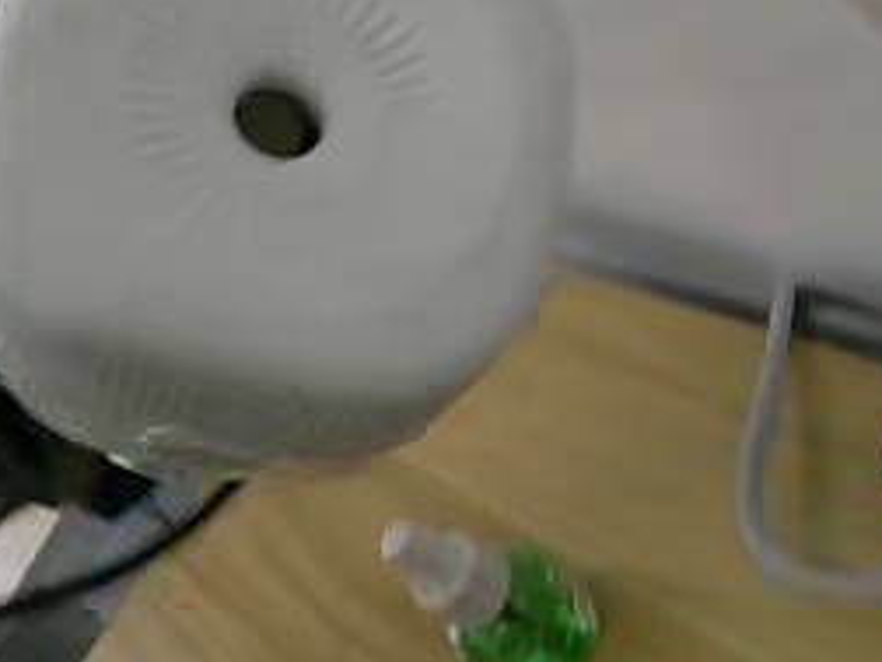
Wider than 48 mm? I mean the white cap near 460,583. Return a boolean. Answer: False
